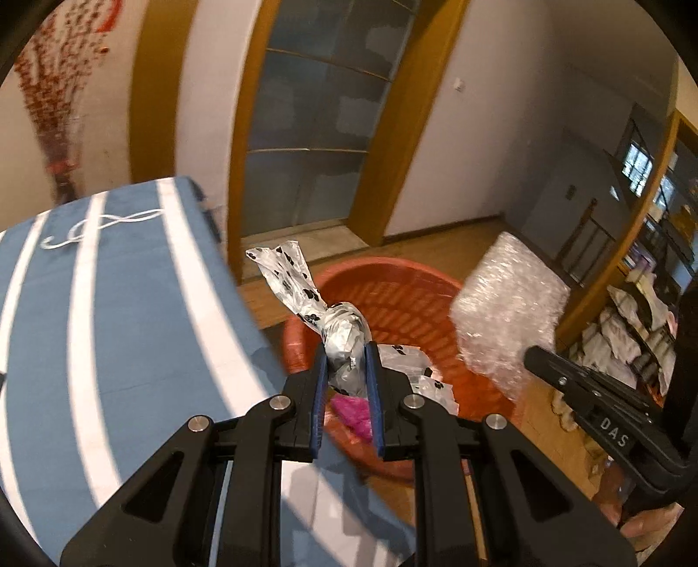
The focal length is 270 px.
Depth comparison between pixel (202, 220) and pixel (389, 464): which is farther? Reply in plain English. Answer: Pixel (202, 220) is the farther one.
So how far away from us is pixel (191, 279) in this picture? Reply in plain English. Answer: That's 23.6 cm.
Camera-to-pixel (176, 407) range? Reply in plain English. Answer: I'd say 14.6 cm.
Nearer to camera: pixel (492, 354), or pixel (549, 206)? Reply in plain English. Answer: It's pixel (492, 354).
Guess how far pixel (192, 404) is from the lens. Reply in plain English. Answer: The camera is 15.2 cm from pixel (192, 404).
